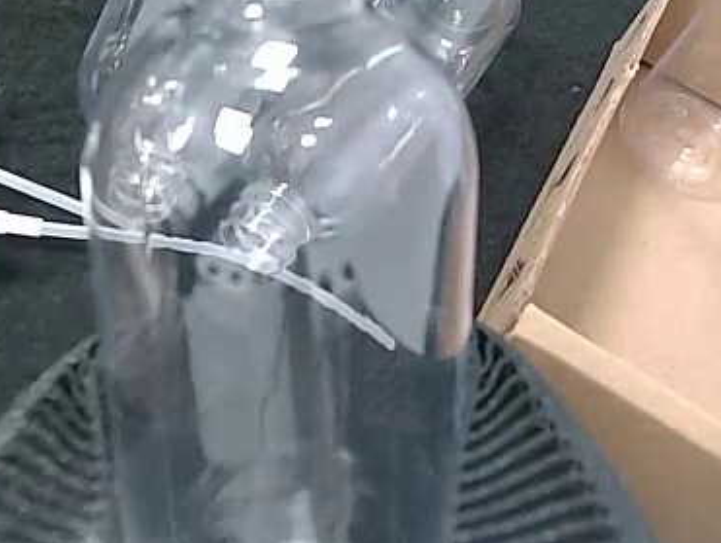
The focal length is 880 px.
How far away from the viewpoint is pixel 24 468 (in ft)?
0.313

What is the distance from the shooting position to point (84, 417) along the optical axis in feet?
0.345

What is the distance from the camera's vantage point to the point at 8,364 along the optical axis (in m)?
0.194

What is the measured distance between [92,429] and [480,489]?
45 millimetres

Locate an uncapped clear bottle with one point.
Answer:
(280, 213)

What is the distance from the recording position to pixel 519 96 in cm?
31.0

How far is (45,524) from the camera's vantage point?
91 millimetres

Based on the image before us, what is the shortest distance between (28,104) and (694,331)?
7.89 inches

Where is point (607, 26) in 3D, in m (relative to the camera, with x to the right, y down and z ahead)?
(0.095, -0.094, 0.335)

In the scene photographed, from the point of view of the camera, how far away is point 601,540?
0.294 ft

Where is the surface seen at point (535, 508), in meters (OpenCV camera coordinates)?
(0.018, 0.024, 0.095)

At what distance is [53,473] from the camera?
0.097 m

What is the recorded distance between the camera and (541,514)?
0.094m
